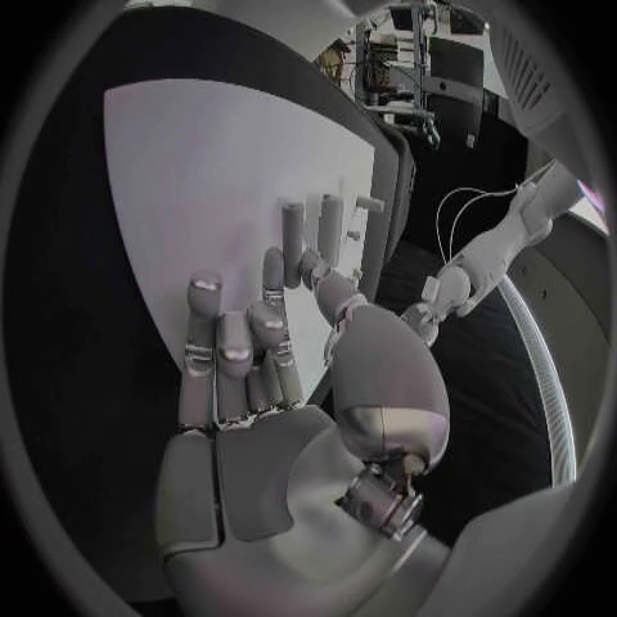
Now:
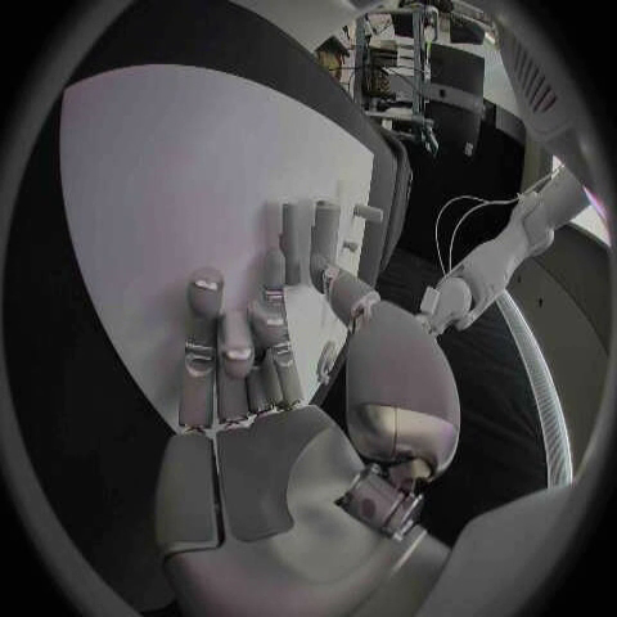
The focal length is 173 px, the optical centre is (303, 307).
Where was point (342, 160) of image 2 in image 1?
[344, 156]
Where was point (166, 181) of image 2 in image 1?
[197, 179]
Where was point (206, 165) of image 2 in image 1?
[229, 166]
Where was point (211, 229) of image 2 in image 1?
[233, 220]
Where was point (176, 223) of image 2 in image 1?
[206, 214]
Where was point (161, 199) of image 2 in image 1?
[193, 194]
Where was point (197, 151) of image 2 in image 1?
[222, 154]
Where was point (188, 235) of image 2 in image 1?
[215, 225]
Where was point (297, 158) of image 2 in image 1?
[304, 158]
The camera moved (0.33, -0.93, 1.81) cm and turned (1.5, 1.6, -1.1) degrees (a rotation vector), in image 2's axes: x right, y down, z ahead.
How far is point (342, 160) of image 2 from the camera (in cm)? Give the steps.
In image 1: (344, 156)
Lens distortion: too large to triangulate
Depth ≈ 17.2 cm
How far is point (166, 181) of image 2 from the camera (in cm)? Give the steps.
In image 1: (197, 179)
Lens distortion: too large to triangulate
Depth ≈ 5.5 cm
